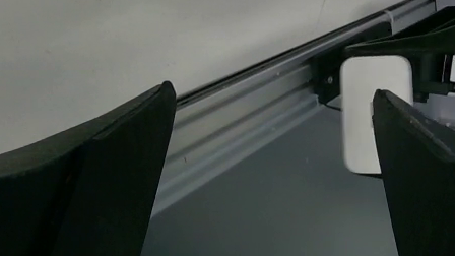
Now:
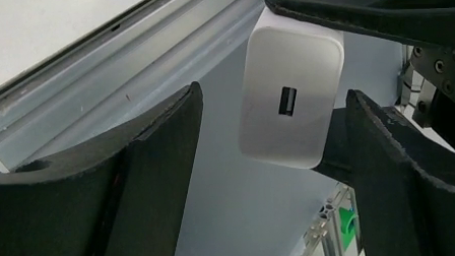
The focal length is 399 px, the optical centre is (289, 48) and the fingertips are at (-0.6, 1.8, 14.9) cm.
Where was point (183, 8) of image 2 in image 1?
[239, 95]
